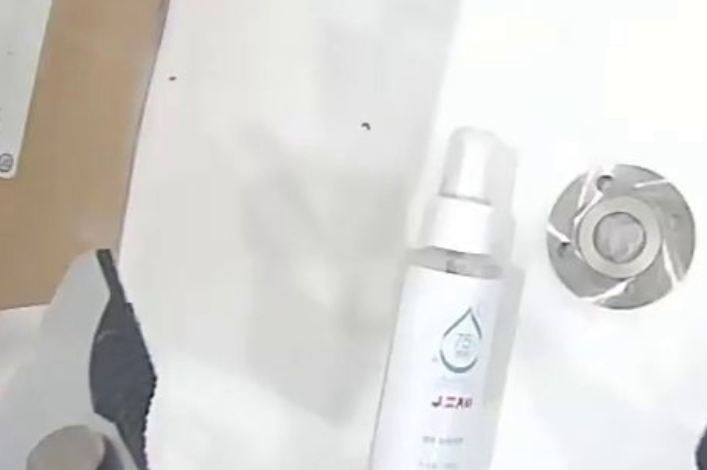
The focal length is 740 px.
Across the image, toward the small bottle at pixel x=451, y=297, which way does the round metal flange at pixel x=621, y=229 need to go? Left or right? Answer: Left.
Does the round metal flange measure less than 0.1m in width? Write 1 for yes and 0 for no. Answer: 1
